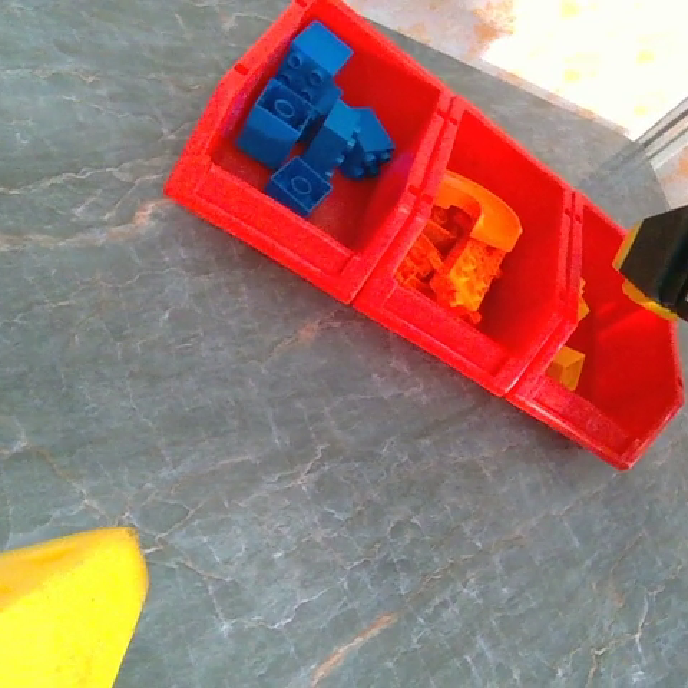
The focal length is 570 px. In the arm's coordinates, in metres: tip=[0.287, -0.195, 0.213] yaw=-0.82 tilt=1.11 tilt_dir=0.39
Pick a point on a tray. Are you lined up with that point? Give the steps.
Tray: pixel (265, 228)
Where the gripper would land, going straight down: (144, 631)
Offset right in the picture ≈ 0.010 m
Offset up in the picture ≈ 0.200 m
Picture right, in the arm's axes = (cos(yaw), sin(yaw)) = (cos(-0.82), sin(-0.82)) = (0.682, -0.731)
Picture up, in the arm's axes = (-sin(yaw), cos(yaw)) = (0.731, 0.682)
Move = offset right × picture right + offset up × picture up = 0.010 × (0.682, -0.731) + 0.200 × (0.731, 0.682) = (0.153, 0.129) m
Goal = tip + move = (0.287, -0.195) + (0.153, 0.129) = (0.440, -0.066) m
Distance to move = √(0.153² + 0.129²) = 0.200 m
Lined up (within 0.02 m)? 0.200 ≥ 0.02, so no
